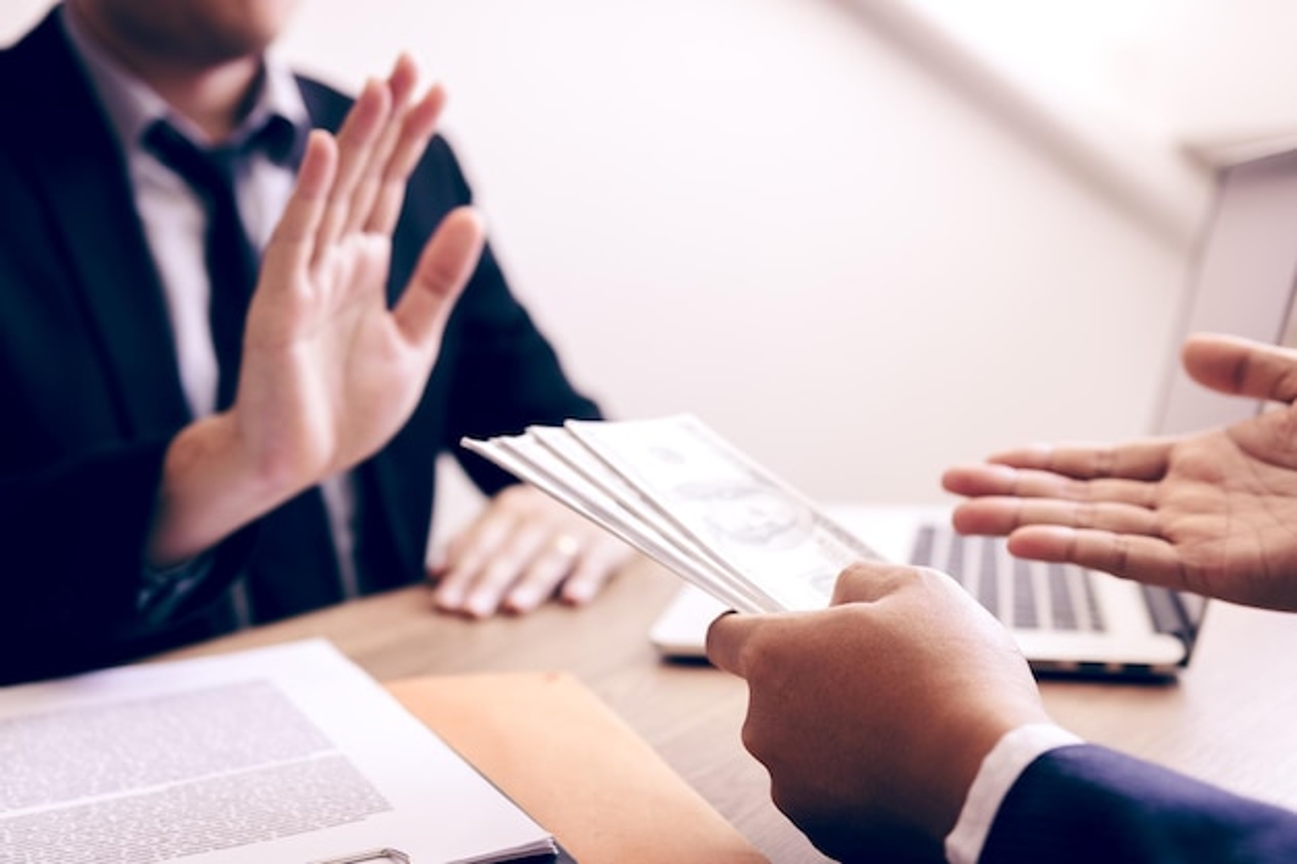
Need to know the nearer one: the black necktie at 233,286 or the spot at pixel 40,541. the spot at pixel 40,541
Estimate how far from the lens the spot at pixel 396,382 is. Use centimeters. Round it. 98 centimeters
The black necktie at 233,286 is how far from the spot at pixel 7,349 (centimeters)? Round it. 14 centimeters
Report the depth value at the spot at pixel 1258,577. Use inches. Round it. 32 inches
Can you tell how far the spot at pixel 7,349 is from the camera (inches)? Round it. 42 inches
